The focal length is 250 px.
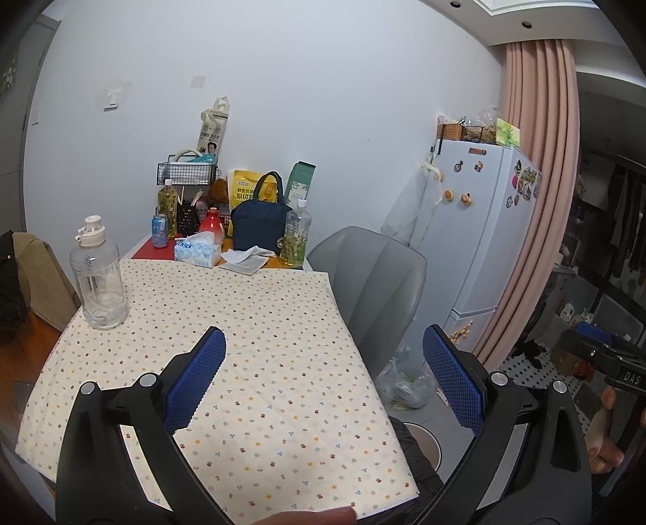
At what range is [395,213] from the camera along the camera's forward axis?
1.374 meters

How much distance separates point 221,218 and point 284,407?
83.7cm

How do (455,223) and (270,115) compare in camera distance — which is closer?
(270,115)

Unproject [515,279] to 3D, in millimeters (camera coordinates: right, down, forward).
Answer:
(1150, 122, 1150)

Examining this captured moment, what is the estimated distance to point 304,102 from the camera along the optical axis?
1020mm

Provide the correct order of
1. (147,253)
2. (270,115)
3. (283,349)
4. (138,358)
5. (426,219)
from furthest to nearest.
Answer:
(426,219) > (270,115) > (147,253) > (283,349) > (138,358)

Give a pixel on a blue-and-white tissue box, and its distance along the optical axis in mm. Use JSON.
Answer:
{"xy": [198, 253], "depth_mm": 692}

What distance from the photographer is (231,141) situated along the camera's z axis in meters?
1.004

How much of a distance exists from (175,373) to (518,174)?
1.327m

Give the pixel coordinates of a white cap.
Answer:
(92, 233)

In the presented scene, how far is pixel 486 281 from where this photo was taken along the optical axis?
106.6 cm

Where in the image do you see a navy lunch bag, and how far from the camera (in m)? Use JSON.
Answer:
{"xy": [259, 226], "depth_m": 0.857}

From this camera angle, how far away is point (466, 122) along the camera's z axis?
1.045 m

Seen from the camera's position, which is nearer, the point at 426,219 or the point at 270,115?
the point at 270,115

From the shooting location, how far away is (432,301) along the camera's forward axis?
1.266m

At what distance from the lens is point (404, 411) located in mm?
1139

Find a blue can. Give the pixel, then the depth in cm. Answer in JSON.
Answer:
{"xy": [160, 230], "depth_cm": 73.9}

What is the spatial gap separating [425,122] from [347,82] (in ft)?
1.698

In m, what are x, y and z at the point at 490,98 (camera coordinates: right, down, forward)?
(1.237, -1.178, 1.225)

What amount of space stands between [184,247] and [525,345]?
294.7 centimetres

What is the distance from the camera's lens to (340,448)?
296 mm
